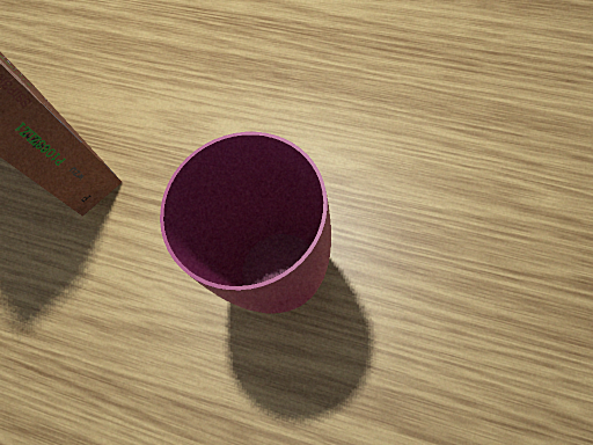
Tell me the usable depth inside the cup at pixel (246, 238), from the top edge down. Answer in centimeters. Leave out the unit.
10.8
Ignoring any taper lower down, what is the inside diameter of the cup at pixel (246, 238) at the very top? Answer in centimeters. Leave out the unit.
7.3
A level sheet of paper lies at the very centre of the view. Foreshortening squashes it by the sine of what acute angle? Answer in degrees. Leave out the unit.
68
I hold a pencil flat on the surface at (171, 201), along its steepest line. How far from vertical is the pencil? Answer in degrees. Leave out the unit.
1
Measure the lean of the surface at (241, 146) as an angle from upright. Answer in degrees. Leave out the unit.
0
